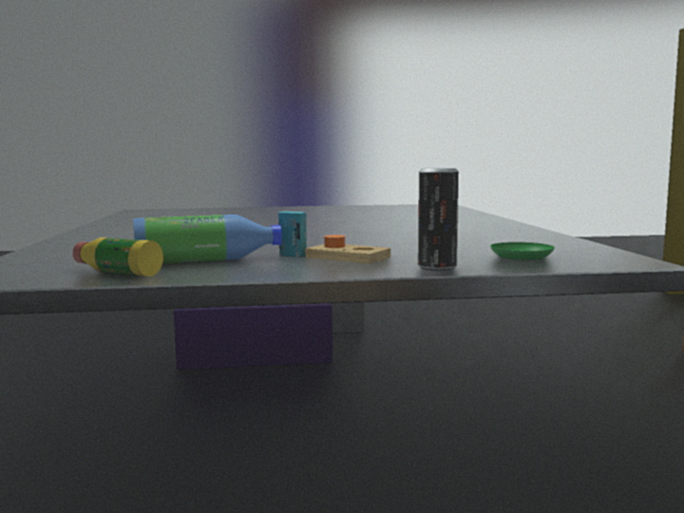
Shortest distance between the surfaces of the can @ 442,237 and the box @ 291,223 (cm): 19 centimetres
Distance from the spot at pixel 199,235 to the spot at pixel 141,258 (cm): 11 centimetres
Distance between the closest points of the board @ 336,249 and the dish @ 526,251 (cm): 15 centimetres
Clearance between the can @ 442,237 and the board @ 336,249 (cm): 7 centimetres
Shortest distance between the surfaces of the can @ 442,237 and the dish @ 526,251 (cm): 9 centimetres
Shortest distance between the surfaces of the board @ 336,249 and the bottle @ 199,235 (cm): 4 centimetres
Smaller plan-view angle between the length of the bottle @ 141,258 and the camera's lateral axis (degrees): 27 deg
